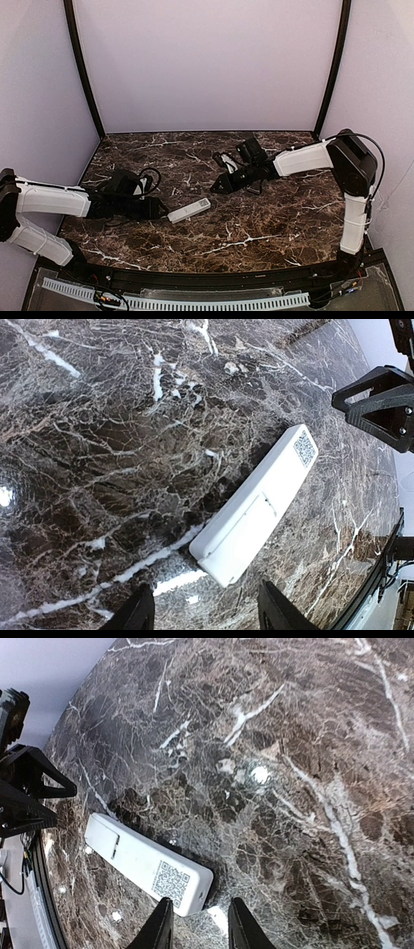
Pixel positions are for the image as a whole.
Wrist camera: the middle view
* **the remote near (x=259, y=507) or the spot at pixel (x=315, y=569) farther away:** the spot at pixel (x=315, y=569)
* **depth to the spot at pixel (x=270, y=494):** 15.1cm
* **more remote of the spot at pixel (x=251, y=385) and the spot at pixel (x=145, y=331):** the spot at pixel (x=251, y=385)
